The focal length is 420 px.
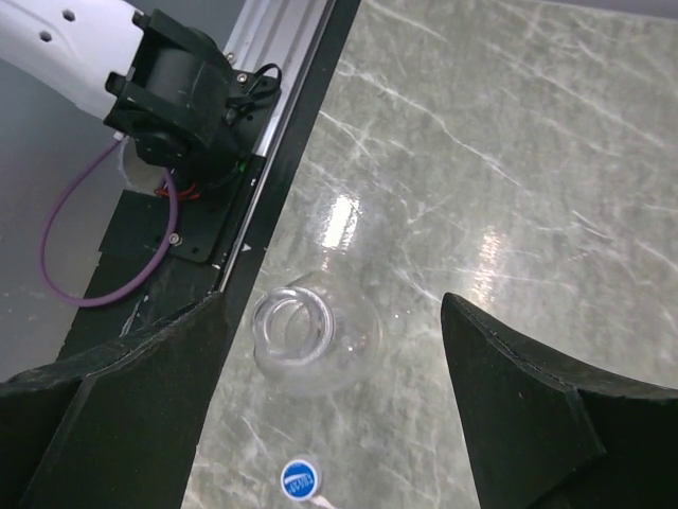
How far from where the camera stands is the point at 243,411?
1.149 ft

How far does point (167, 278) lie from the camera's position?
385 millimetres

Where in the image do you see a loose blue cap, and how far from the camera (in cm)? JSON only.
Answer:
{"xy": [299, 478], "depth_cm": 31.8}

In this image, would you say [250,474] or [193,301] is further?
[193,301]

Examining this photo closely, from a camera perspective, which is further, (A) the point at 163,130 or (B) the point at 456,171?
(B) the point at 456,171

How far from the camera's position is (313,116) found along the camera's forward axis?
41.7 cm

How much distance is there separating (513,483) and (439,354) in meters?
0.266

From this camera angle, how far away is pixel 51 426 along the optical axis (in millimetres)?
63

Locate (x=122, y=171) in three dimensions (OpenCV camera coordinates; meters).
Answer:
(-0.227, -0.082, 0.419)

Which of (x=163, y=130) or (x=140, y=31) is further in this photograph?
(x=163, y=130)

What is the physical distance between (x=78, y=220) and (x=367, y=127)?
300mm

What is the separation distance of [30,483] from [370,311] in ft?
1.000

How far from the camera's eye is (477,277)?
356 millimetres

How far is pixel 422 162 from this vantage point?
1.276 feet

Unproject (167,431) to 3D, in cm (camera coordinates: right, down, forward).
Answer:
(-4.4, 4.4, 10.2)

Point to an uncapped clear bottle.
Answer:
(313, 341)

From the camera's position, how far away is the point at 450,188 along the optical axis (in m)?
0.379

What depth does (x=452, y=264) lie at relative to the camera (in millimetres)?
361

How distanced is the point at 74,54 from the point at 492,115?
333 millimetres
